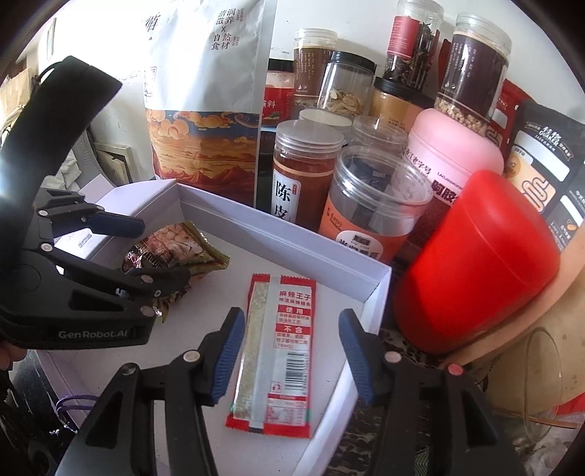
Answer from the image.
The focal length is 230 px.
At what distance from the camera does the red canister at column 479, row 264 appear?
About 10.4 centimetres
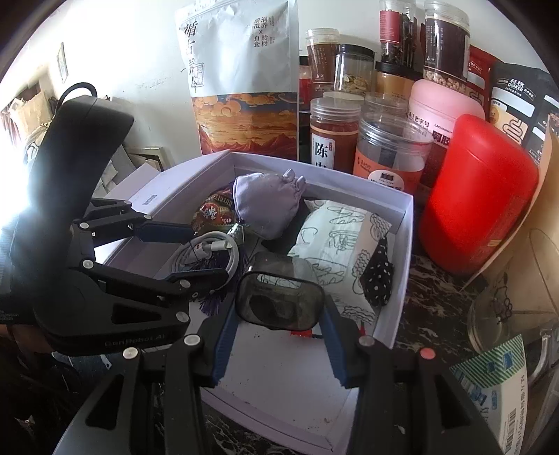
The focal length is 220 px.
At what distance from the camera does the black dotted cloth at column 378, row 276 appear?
About 15.6 centimetres
